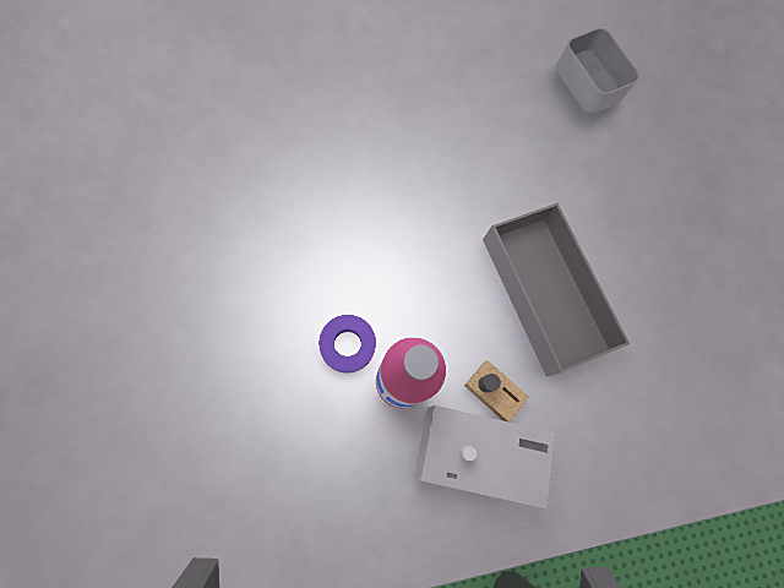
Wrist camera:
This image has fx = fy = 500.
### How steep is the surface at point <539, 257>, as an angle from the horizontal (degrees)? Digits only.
0

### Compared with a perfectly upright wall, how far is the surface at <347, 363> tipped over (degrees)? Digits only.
89

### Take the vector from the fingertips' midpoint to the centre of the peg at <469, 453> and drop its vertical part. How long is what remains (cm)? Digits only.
11

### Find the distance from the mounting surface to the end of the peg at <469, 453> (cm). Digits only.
2

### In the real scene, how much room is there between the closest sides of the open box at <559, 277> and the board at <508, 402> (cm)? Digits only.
4

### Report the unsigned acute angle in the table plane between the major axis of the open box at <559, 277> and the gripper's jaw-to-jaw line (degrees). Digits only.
67

